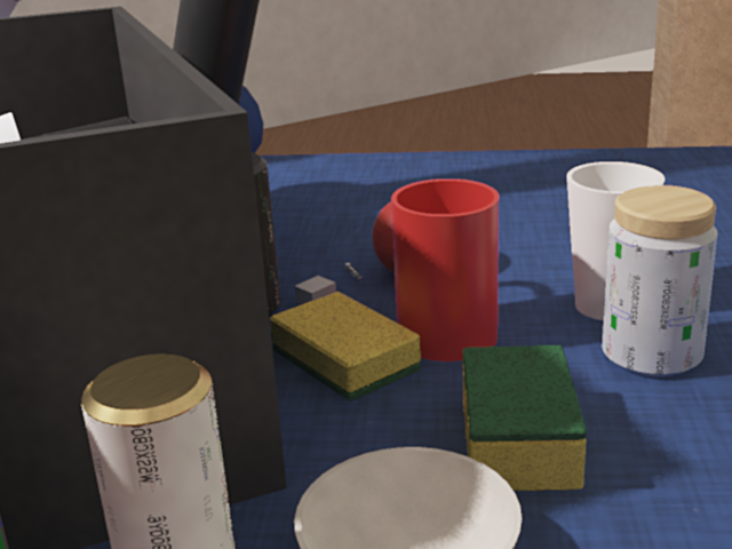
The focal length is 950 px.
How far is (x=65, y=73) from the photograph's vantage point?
0.773 metres

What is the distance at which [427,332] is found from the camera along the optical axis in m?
0.662

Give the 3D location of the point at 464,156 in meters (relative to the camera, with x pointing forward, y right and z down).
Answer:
(1.090, 0.114, -0.136)

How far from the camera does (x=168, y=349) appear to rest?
485 millimetres

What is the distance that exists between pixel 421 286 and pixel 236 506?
20.0 centimetres

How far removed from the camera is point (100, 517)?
50.6 cm

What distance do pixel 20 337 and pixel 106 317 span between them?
0.040 meters

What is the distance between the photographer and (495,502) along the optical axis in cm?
48.7

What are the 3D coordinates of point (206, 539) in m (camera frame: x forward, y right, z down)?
(0.412, -0.069, 0.114)

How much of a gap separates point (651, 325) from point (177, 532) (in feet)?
1.135

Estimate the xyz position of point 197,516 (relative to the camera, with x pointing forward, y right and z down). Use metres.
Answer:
(0.405, -0.071, 0.102)

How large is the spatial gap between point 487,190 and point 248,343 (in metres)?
0.241

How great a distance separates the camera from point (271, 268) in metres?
0.731

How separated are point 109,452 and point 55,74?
0.471 meters

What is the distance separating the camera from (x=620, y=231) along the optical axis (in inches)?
24.04

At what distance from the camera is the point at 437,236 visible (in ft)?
2.061

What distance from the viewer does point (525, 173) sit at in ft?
3.364
